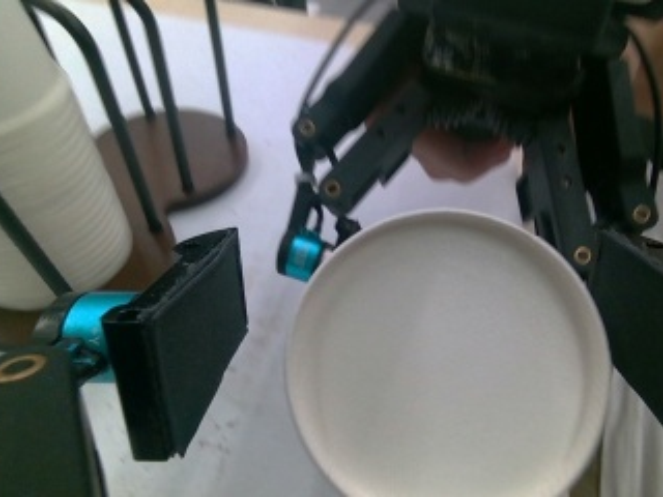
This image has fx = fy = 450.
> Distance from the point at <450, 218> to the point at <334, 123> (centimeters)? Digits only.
7.9
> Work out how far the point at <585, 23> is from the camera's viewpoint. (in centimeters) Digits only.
10.5
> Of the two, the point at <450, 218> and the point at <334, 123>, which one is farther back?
point at <334, 123>
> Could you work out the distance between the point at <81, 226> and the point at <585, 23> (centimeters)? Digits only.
21.4
